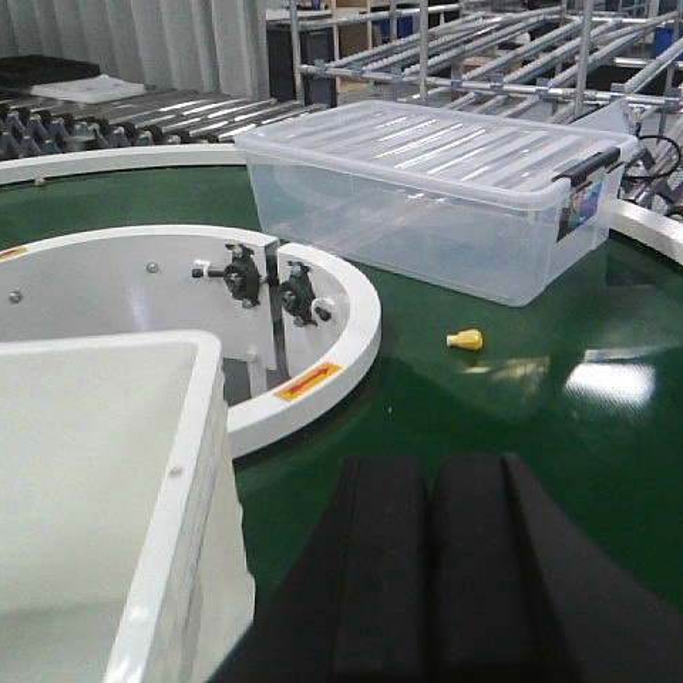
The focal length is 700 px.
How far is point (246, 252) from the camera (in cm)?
118.3
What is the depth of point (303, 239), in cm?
124.6
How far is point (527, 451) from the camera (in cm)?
70.3
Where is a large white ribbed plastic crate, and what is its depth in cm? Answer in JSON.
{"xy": [454, 199], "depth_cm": 99.8}
